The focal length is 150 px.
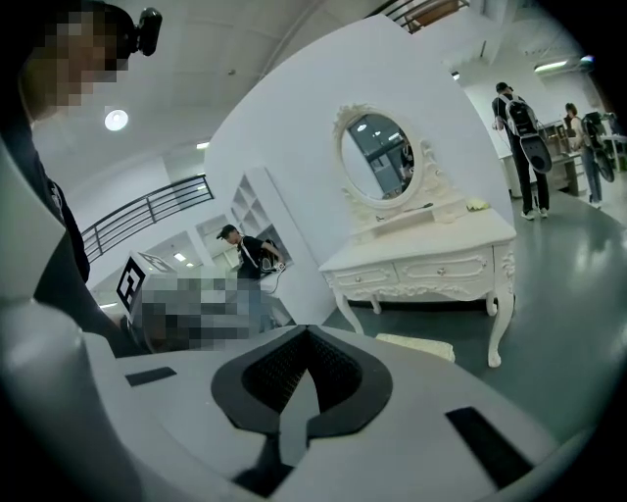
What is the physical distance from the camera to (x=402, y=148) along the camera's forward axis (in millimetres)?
648

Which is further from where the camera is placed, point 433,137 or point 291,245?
point 291,245

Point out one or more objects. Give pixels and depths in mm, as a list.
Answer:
- table (421, 255): 487 mm
- stool (417, 345): 455 mm

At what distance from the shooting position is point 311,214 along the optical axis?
4.241ft

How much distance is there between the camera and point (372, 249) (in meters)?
0.771

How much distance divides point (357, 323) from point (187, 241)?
3.425 metres

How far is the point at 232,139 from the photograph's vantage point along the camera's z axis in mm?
1499

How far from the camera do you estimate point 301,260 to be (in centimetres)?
145.2

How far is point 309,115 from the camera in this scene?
87.5 centimetres

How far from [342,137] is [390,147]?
1.062 feet

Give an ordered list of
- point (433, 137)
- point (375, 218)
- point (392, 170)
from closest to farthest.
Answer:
point (433, 137)
point (392, 170)
point (375, 218)

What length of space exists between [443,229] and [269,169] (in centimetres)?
149.4

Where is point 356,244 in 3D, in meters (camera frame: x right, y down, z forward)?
(0.297, -0.041, 0.994)

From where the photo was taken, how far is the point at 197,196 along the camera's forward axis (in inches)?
105.11

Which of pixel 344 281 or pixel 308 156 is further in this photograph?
pixel 308 156

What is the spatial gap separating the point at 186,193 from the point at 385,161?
3.731 meters

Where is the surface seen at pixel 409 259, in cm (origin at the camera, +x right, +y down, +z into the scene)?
(39.2, 3.5, 53.6)

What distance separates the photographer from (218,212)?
2884 millimetres
